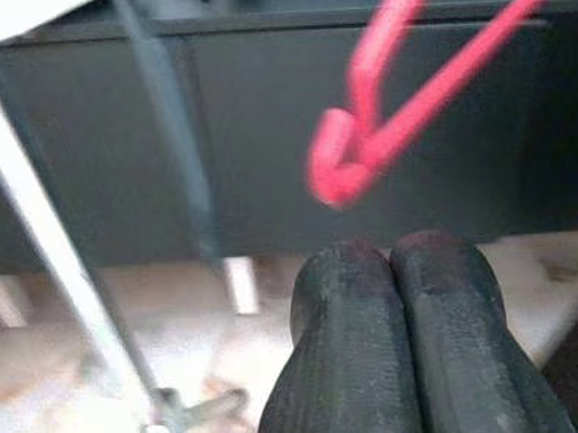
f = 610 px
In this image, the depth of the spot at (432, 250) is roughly 86 mm.
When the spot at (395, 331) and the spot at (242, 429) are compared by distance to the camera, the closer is the spot at (395, 331).
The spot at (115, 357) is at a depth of 557 mm.
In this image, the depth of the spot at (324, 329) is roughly 70 mm.
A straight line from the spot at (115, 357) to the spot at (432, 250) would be 518 mm long.
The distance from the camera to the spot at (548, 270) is 1001 mm.
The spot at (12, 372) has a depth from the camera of 976 mm.
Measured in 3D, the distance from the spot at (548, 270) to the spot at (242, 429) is 575 mm.
